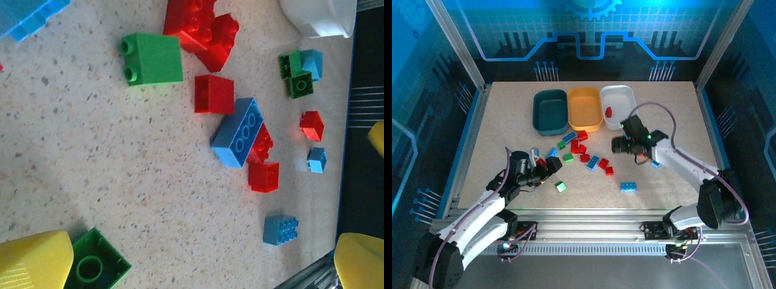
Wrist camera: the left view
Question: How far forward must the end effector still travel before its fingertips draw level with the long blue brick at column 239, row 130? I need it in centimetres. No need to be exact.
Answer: Approx. 16 cm

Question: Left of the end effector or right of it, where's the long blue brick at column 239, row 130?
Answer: Right

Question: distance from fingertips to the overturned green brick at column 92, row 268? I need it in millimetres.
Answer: Approx. 86 mm

